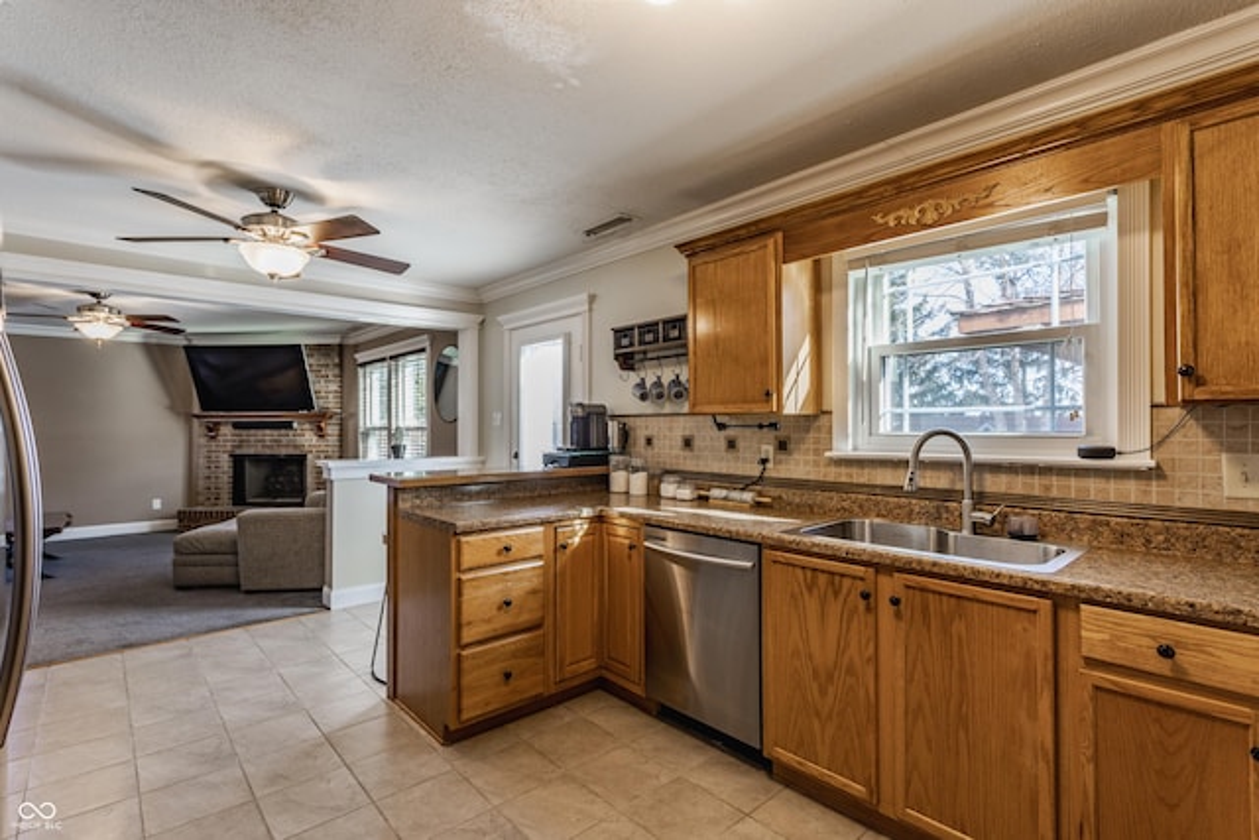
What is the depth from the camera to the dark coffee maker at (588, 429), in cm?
372.7
